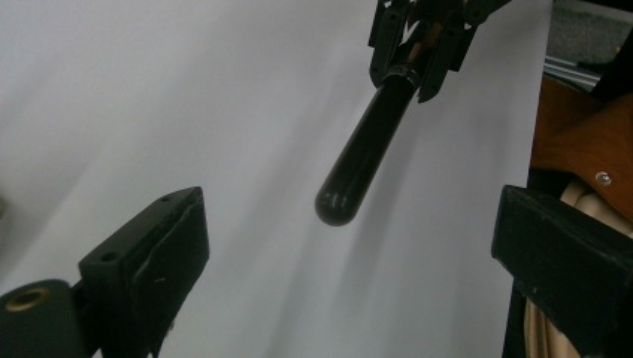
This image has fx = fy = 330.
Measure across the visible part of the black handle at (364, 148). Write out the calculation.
Actual size ≈ 1.5 cm
Edges: (349, 141), (381, 157)
Size in pixels = √((381 - 349)² + (157 - 141)²) = 36 px
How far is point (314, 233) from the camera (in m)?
0.195
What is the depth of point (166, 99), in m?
0.233
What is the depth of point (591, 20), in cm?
114.3
